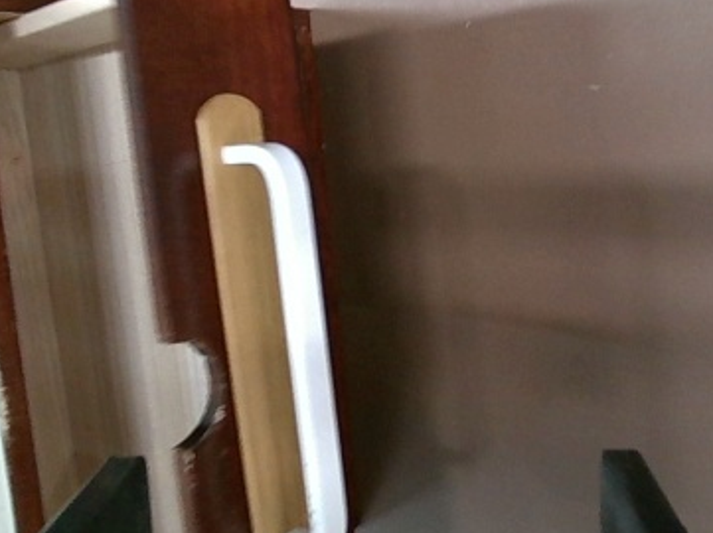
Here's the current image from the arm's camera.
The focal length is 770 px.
Does the white handle at [305, 350] lie closer than 20 centimeters to the tips of the claw? True or false?

True

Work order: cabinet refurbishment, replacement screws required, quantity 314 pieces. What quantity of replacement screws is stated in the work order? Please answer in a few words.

314 pieces

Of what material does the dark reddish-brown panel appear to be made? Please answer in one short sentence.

It appears to be made of wood.

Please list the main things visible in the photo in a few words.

Open drawer, white handle, gripper fingers

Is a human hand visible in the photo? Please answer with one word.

No

